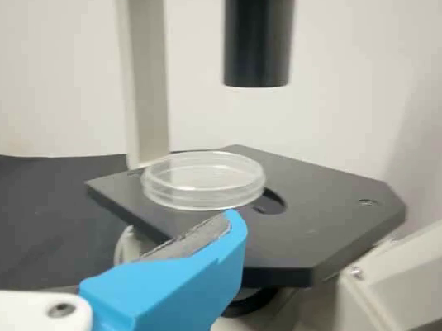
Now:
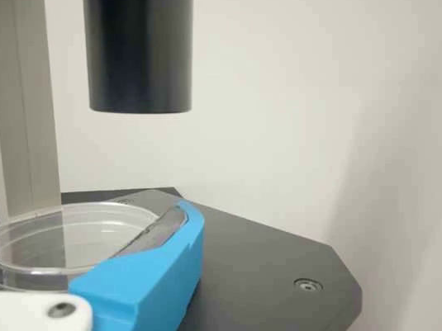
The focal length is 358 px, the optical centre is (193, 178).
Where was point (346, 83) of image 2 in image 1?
[389, 101]
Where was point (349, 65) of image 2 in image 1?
[391, 85]
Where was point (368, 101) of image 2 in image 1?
[409, 117]
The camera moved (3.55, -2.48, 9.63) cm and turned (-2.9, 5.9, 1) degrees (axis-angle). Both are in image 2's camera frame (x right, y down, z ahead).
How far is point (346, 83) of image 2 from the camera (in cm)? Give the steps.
Same point in image 1: (389, 101)
Lens distortion: small
Without the rotation = (389, 101) rotated by (2.9, -5.9, -1) degrees = (344, 83)
Shift in x = 344 - 346 = -2 px, too small to triangulate
Estimated depth ≈ 54.5 cm
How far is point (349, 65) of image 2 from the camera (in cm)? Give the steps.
Same point in image 1: (391, 85)
Lens distortion: small
Without the rotation = (391, 85) rotated by (2.9, -5.9, -1) degrees = (346, 67)
Shift in x = 346 - 349 = -3 px, too small to triangulate
Estimated depth ≈ 54.1 cm
